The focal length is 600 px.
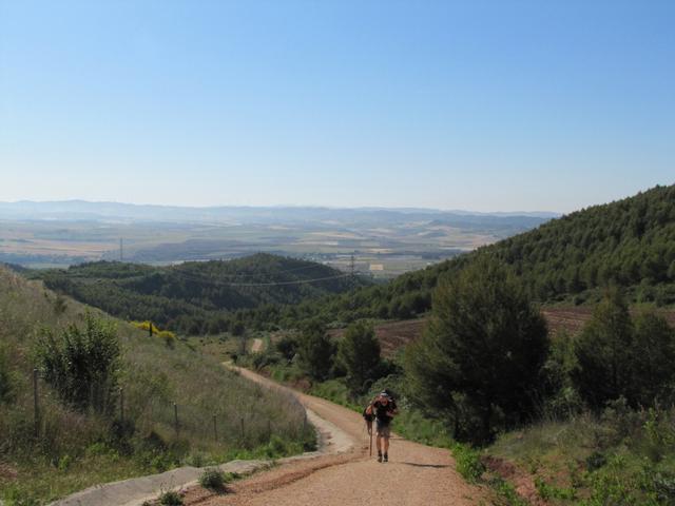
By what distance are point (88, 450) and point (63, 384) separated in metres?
2.52

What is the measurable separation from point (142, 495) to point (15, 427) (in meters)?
2.68

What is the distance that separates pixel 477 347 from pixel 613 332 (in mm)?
4717

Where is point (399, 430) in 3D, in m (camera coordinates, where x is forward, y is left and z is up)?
(29.05, -2.97, -8.55)

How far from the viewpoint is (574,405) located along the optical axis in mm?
19188

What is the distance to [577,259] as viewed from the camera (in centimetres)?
6919

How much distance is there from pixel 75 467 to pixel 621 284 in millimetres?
54329

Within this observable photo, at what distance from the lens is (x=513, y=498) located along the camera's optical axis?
34.5 ft

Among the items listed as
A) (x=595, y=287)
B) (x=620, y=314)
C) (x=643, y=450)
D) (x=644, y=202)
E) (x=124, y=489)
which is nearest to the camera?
(x=124, y=489)

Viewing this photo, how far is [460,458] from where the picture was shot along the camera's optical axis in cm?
1547

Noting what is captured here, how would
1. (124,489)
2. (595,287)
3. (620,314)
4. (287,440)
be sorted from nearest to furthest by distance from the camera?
(124,489)
(287,440)
(620,314)
(595,287)

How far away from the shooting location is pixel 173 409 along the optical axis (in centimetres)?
1510

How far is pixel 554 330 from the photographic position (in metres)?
37.2

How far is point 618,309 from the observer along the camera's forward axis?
853 inches

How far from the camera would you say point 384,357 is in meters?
46.4

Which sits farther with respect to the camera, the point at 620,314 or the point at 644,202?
the point at 644,202

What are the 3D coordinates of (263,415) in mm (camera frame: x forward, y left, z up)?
(19750, 2433, -5333)

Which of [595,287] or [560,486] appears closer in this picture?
[560,486]

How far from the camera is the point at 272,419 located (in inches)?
787

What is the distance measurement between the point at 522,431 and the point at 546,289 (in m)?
49.1

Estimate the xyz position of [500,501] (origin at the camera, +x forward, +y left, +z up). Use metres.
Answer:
(10.21, -2.76, -4.20)

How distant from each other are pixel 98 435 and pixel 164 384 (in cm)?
650
